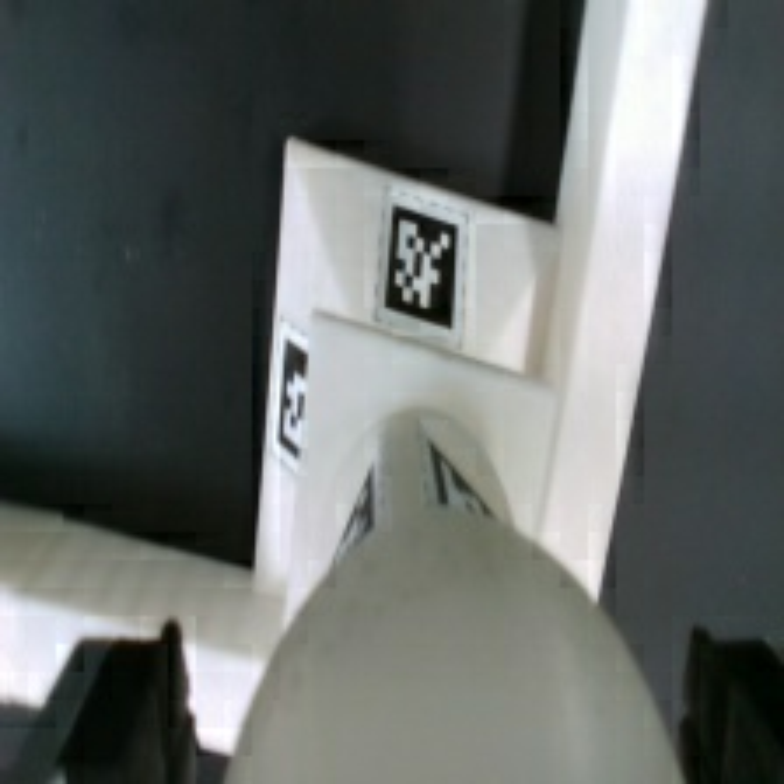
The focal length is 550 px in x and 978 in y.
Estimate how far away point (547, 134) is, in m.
0.177
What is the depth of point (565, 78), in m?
0.174
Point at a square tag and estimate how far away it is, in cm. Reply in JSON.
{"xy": [421, 292], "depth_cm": 16.2}
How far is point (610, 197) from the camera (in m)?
0.151
